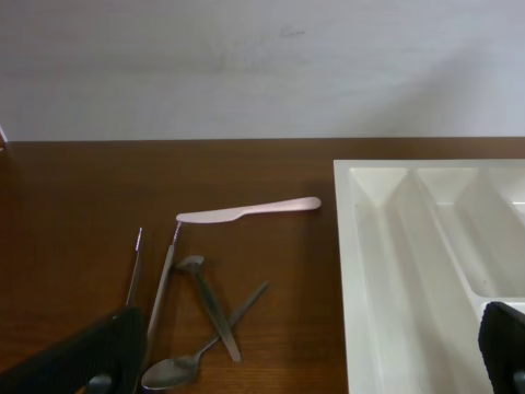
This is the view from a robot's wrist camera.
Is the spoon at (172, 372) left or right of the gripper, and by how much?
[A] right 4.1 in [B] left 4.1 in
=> B
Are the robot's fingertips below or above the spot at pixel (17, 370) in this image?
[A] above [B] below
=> A
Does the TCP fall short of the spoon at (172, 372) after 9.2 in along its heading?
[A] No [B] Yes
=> A
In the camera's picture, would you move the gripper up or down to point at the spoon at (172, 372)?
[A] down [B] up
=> A
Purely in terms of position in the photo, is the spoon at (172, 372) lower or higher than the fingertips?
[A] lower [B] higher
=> A
